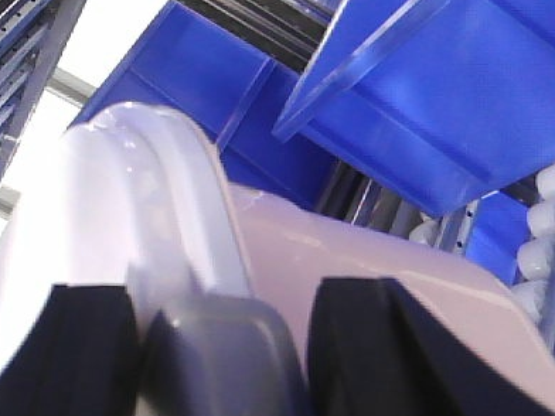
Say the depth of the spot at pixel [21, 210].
176 mm.
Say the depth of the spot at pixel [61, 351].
89 mm.
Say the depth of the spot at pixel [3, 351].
156 mm.
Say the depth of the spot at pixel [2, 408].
78 mm.
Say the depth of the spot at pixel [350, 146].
602 mm.
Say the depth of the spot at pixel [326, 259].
165 mm.
